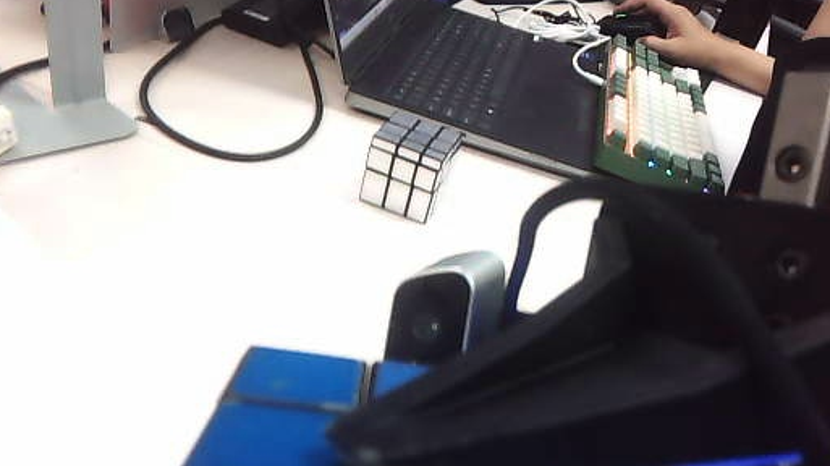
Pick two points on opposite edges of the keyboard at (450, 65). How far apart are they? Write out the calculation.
True span ≈ 10.7 cm
Opposite edges: (416, 52), (506, 87)
Apparent span = √((506 - 416)² + (87 - 52)²) = 97 px
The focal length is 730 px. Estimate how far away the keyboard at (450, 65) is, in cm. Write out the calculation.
Distance = focal length × true span / apparent span = 730 × 10.7 / 97 = 80.5 cm
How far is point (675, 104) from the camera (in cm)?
83.7
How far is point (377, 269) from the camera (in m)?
0.512
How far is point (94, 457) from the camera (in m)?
0.345
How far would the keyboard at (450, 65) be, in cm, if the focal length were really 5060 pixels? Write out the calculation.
Distance = focal length × true span / apparent span = 5060 × 10.7 / 97 = 558.2 cm
